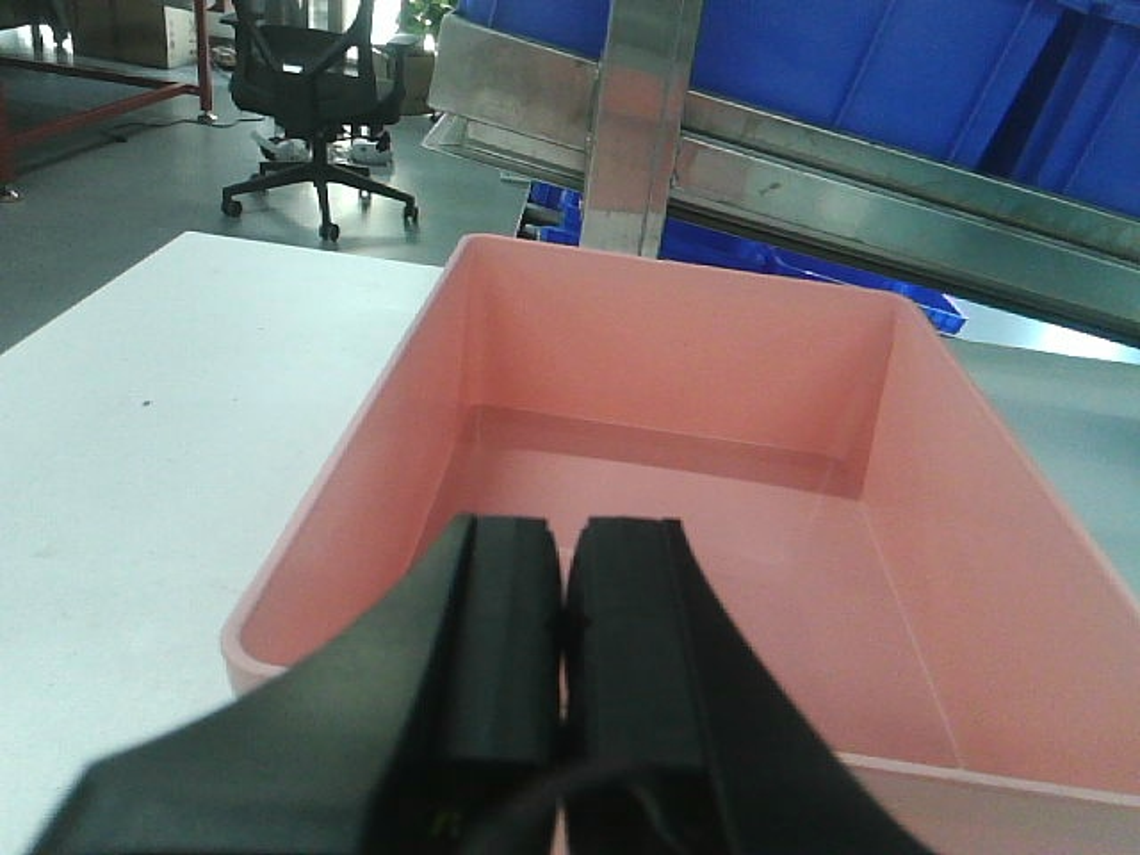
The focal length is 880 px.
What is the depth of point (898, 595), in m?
0.404
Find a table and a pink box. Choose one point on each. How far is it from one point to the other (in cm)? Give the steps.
Table: at (161, 410), depth ≈ 47.8 cm
Pink box: at (713, 410), depth ≈ 49.8 cm
Difference in the image plane ≈ 30.2 cm
Depth difference = 49.8 - 47.8 = 2.0 cm
Total distance = √(difference in the image plane² + depth difference²) = √(30.2² + 2.0²) = 30.3 cm
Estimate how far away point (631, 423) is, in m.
0.509
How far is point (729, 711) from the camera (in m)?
0.075
